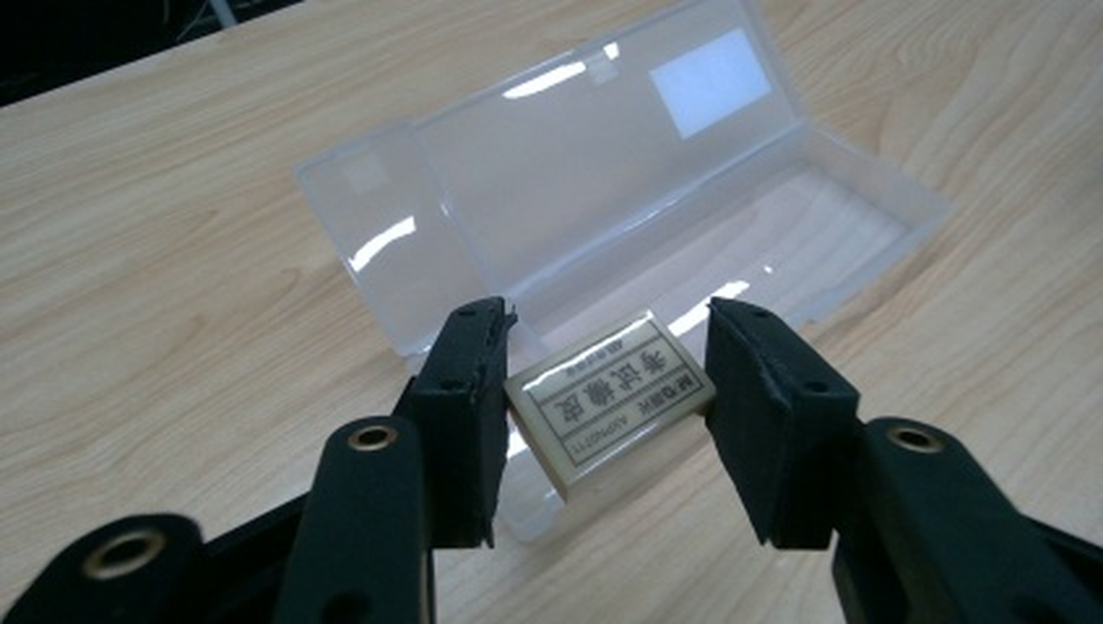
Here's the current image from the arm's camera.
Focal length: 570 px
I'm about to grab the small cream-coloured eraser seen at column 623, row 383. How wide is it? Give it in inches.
The real width of the small cream-coloured eraser seen at column 623, row 383 is roughly 0.7in.
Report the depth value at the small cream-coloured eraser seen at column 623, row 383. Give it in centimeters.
From the lens, the small cream-coloured eraser seen at column 623, row 383 is about 9.2cm away.
